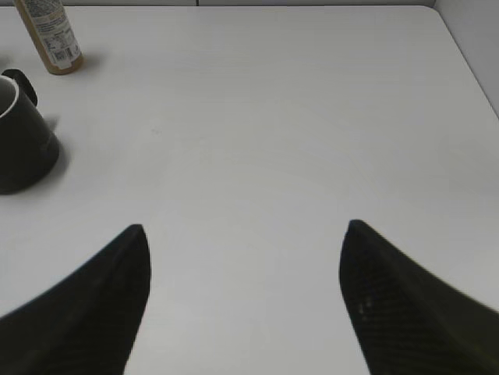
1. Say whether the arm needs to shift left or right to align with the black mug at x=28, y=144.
Left.
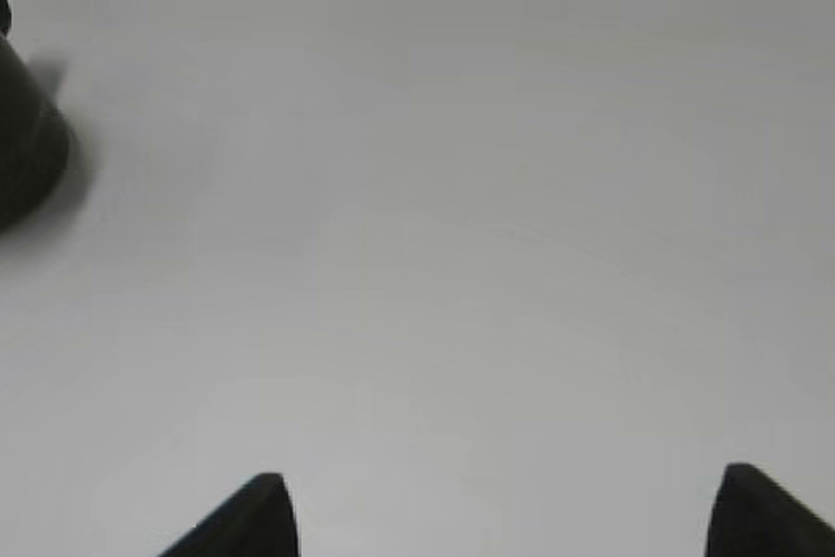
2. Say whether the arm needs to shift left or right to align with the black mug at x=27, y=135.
Left.
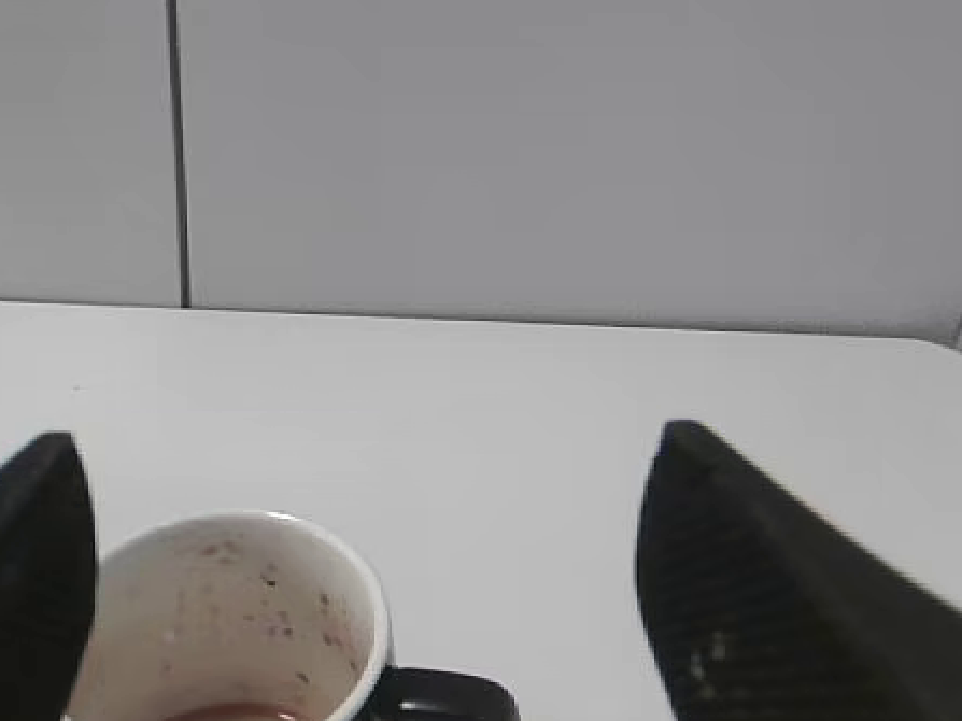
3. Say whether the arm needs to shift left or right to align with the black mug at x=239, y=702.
Left.
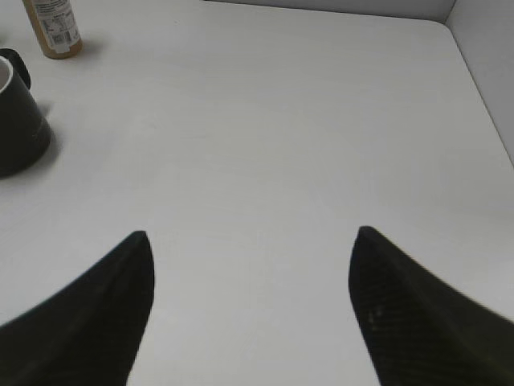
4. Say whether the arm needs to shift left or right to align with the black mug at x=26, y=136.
Left.
